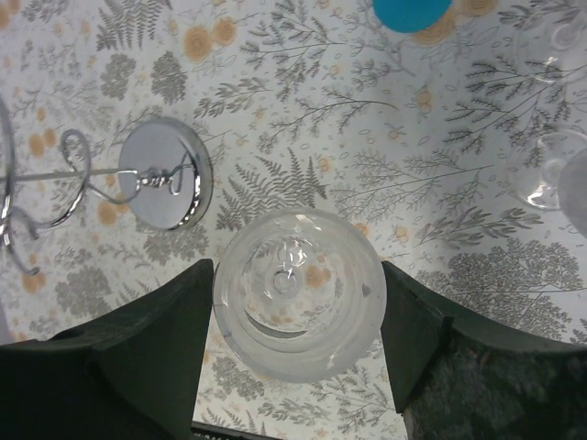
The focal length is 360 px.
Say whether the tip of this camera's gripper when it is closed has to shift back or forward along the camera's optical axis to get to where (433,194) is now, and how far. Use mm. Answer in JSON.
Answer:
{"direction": "forward", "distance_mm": 199}

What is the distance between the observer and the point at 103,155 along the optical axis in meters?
0.524

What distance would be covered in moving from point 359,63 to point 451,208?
167 mm

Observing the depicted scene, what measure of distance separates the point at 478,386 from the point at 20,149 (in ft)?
2.471

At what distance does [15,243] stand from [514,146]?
80.9 cm

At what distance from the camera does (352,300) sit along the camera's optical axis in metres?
0.128

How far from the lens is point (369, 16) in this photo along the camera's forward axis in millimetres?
340

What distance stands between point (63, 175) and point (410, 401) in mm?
607

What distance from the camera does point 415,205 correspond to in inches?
14.03

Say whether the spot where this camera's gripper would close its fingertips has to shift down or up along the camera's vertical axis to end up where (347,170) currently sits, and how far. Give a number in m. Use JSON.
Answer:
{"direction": "up", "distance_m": 0.075}

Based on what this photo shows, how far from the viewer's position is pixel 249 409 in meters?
0.501

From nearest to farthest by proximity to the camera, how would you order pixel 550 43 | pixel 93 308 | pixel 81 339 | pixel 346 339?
1. pixel 81 339
2. pixel 346 339
3. pixel 550 43
4. pixel 93 308

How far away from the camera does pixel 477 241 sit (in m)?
0.339

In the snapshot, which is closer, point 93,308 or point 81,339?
point 81,339

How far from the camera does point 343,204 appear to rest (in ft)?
1.270

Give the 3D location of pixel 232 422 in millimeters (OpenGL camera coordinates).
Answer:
(-94, -289, -520)

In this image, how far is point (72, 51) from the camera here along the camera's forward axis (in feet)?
1.671

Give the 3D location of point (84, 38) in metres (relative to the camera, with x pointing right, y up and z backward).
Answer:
(-0.296, 0.259, -0.495)

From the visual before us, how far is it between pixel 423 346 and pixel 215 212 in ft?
1.293

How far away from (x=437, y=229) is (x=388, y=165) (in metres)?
0.079

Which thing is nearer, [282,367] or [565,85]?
[282,367]

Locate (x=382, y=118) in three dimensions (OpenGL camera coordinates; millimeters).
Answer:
(85, 104, -353)

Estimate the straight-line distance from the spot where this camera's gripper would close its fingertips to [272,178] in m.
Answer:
0.278

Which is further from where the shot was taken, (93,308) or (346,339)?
(93,308)

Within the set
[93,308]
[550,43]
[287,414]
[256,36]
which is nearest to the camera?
[550,43]

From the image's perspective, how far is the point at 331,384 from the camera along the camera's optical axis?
1.435 ft

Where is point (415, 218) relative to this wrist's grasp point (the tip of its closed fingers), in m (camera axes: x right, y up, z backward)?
(0.120, 0.024, -0.209)
